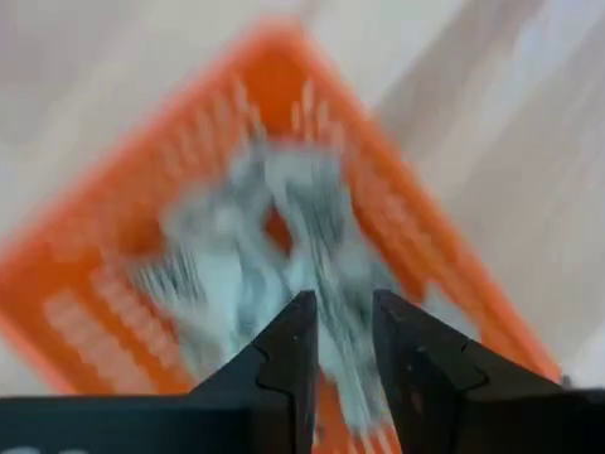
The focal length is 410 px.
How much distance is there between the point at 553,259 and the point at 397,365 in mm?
124

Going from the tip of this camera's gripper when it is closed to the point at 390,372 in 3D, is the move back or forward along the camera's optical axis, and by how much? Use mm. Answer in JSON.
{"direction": "back", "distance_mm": 20}

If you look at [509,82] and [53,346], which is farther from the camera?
[509,82]

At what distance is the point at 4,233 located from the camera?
0.16m

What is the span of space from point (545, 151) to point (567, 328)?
7.8 cm

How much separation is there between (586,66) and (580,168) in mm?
40

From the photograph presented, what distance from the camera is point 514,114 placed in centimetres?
16.3

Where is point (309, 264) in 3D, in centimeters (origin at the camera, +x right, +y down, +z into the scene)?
(0.2, 1.3, 14.7)

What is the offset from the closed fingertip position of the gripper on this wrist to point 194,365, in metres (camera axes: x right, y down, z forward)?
(-0.049, 0.030, 0.037)

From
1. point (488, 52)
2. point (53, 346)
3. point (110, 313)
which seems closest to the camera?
point (53, 346)

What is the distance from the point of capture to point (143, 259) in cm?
14.3

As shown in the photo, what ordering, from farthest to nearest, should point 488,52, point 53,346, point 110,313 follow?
point 488,52, point 110,313, point 53,346

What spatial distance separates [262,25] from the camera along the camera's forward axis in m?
0.15

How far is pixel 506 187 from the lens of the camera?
0.546 feet

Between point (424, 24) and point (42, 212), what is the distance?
0.542ft

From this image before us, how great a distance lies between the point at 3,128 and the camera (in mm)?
153

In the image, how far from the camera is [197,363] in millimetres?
146

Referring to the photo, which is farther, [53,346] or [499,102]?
[499,102]

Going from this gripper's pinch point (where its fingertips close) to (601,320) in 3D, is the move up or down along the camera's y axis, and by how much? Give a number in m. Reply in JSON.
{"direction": "down", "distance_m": 0.021}

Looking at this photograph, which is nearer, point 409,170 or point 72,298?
point 72,298

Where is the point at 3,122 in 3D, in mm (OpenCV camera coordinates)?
(-113, -39, 153)

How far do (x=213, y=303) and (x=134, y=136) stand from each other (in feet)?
0.23

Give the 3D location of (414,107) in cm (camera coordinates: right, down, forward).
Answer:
(4.4, -4.7, 16.1)

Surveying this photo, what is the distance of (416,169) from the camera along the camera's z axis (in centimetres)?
16.4

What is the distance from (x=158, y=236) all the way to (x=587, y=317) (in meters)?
0.18

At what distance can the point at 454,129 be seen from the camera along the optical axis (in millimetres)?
163

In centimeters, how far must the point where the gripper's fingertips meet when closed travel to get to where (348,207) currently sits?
4.6
